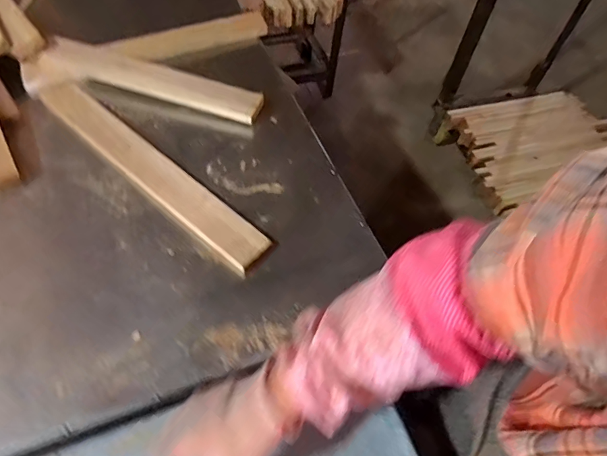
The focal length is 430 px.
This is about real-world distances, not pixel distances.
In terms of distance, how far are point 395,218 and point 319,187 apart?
121.4 centimetres

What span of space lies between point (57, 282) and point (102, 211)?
0.128 meters

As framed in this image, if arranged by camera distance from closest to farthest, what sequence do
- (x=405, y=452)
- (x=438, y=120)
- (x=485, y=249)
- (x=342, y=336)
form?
1. (x=485, y=249)
2. (x=342, y=336)
3. (x=405, y=452)
4. (x=438, y=120)

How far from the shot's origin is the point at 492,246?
28.0cm

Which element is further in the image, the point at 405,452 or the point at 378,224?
the point at 378,224

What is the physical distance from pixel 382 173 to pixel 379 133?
182mm

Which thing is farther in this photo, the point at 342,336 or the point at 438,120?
the point at 438,120

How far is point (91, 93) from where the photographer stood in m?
0.802

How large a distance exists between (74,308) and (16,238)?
0.164 meters

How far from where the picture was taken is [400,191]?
186.9 cm

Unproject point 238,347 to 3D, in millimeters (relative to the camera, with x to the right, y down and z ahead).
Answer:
(-84, 153, 556)

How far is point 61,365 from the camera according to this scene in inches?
21.23

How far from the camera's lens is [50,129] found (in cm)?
76.0

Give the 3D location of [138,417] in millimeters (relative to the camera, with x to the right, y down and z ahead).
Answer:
(-195, 224, 510)

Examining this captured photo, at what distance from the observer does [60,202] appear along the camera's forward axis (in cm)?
68.3

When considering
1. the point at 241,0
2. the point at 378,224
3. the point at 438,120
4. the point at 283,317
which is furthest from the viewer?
the point at 378,224

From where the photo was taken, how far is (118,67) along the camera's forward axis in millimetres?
835

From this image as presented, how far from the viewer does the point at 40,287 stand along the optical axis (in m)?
0.595

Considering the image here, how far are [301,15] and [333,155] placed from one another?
2.186 ft

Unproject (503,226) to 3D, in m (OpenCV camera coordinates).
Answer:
(0.129, -0.001, 0.278)

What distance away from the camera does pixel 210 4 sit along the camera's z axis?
1.387 m

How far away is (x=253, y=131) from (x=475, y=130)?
1023 mm

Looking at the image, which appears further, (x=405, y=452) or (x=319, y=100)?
(x=319, y=100)
